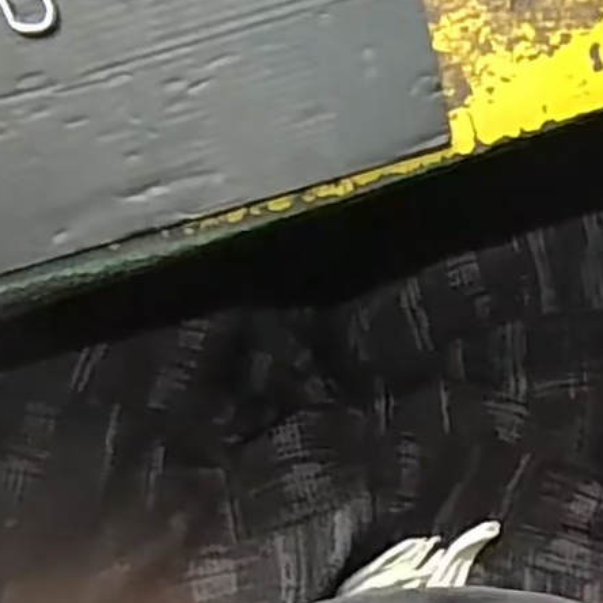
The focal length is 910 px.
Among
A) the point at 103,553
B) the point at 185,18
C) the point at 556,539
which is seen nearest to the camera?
the point at 185,18

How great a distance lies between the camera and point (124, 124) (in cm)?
22.6

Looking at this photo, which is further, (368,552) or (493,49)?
(368,552)

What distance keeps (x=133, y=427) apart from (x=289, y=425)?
5.9cm

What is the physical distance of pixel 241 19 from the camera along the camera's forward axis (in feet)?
0.724

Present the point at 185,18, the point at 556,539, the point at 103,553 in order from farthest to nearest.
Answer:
the point at 556,539 > the point at 103,553 > the point at 185,18

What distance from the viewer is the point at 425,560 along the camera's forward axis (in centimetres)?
35.7

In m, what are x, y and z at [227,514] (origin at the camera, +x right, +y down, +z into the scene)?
(-0.028, 0.081, 0.350)

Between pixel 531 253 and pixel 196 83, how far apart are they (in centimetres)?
22.7

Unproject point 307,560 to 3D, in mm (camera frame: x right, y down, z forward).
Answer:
(3, 95, 336)

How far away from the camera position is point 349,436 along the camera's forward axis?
0.354m

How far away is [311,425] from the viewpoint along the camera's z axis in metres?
0.356

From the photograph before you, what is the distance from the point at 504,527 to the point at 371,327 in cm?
11.6

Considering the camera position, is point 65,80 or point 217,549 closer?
point 65,80

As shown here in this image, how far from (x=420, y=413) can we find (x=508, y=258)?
9.6 centimetres

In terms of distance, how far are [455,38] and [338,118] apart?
1.42 inches

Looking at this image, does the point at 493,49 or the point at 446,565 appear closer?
the point at 493,49

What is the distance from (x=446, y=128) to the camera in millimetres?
226

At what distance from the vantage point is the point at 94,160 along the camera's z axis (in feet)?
0.752

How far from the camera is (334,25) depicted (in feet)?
0.724

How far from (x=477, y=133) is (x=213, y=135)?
66mm

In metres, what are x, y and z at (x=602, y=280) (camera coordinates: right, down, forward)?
(0.136, -0.010, 0.403)

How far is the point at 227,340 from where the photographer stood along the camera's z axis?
0.359m
